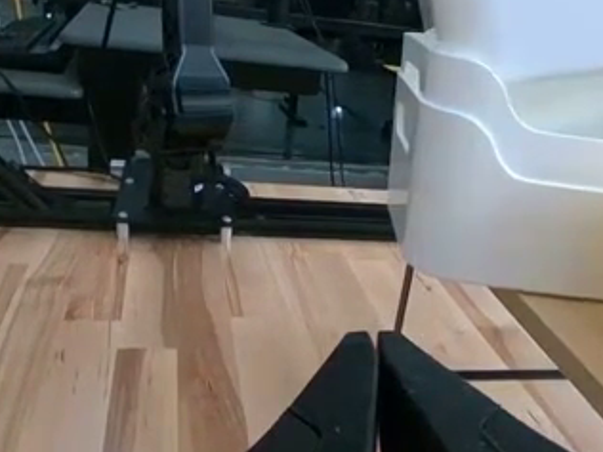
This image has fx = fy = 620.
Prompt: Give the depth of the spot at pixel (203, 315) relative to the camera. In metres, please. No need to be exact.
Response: About 0.53 metres.

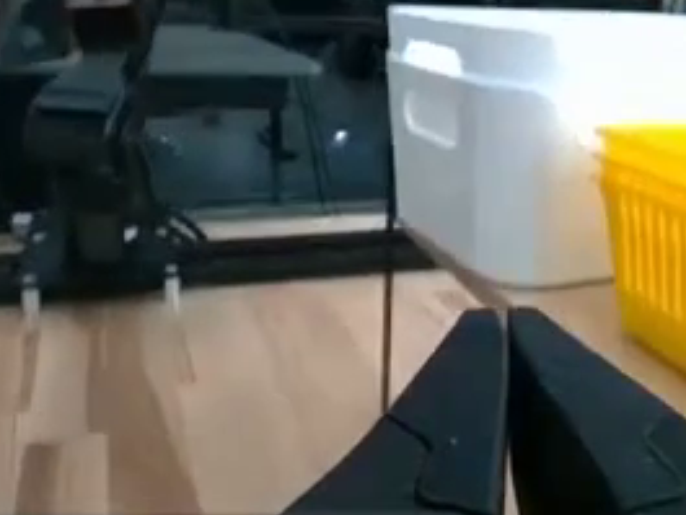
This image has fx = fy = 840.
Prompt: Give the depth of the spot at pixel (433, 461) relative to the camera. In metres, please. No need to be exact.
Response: About 0.07 metres.

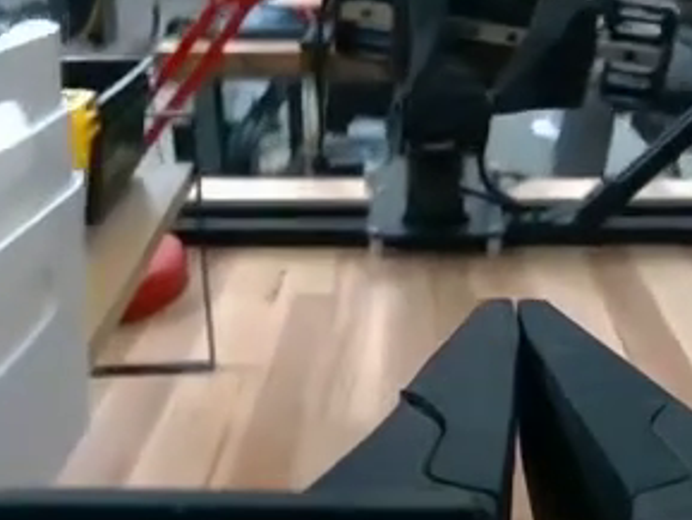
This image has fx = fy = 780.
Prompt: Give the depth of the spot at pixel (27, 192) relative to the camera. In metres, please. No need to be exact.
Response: About 0.21 metres.

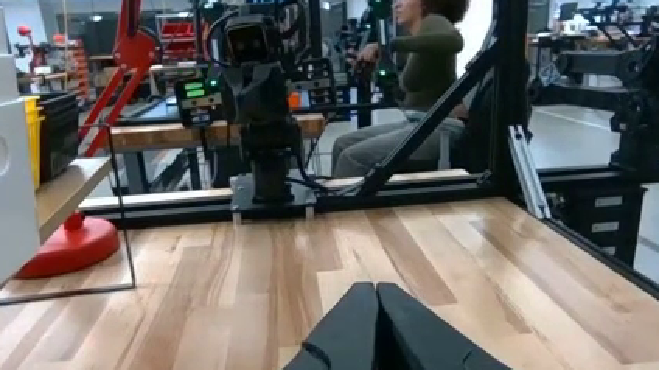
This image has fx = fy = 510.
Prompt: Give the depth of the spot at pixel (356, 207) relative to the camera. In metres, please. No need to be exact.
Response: About 0.77 metres.

